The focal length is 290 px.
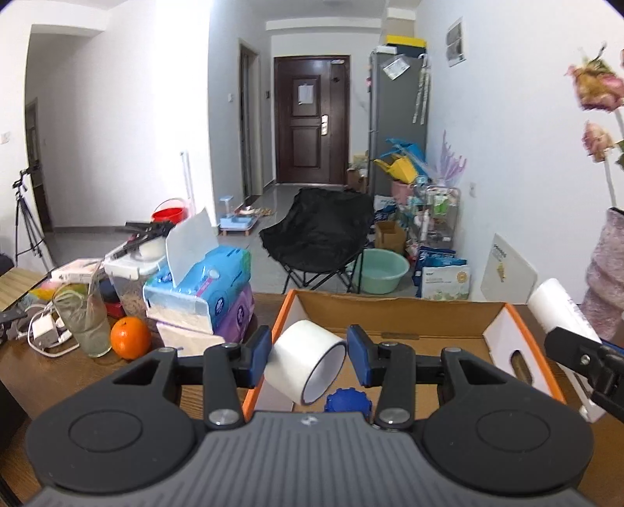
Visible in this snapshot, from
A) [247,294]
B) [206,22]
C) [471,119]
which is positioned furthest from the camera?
[206,22]

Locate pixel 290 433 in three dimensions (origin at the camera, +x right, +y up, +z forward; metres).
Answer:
(-0.004, -0.036, 0.053)

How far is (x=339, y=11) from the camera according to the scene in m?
2.915

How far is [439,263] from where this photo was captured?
169.3cm

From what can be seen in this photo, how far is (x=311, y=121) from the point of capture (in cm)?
424.1

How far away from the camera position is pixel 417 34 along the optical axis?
8.019ft

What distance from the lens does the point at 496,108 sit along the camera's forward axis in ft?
3.828

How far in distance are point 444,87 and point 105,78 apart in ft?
10.972

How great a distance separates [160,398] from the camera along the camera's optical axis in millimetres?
61

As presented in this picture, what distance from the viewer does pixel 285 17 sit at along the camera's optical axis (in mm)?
3179

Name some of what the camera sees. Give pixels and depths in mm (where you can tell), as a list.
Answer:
- open cardboard box (394,316): 410 mm
- white tape roll (304,360): 124 mm
- blue ridged cap (346,400): 301 mm
- glass (84,319)
- wooden table (58,374)

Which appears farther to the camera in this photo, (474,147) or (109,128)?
(109,128)

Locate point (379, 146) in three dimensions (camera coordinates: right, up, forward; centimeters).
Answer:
(67.5, 112.1, 267.2)

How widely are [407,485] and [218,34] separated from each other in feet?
10.363

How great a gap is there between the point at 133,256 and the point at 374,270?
171.6 cm

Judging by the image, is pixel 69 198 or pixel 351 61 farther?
pixel 351 61

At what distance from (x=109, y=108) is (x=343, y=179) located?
3.573 m

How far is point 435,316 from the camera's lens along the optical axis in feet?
1.308
